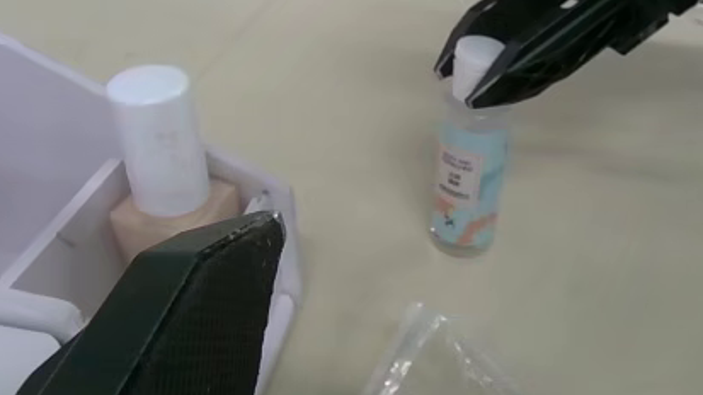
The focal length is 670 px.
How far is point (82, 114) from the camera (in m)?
0.23
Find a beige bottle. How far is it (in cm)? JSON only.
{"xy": [174, 196], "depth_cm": 21.6}
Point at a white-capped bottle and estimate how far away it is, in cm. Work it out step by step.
Position in the image: (474, 142)
Edges: (440, 143), (506, 149)
Size in pixels = sqrt((506 - 440)^2 + (149 - 143)^2) = 66 px
True size: about 2.9 cm
Distance = focal length * true size / size in pixels = 670 * 2.9 / 66 = 29.4 cm
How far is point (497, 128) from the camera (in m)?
0.28
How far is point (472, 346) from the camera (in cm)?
28.0
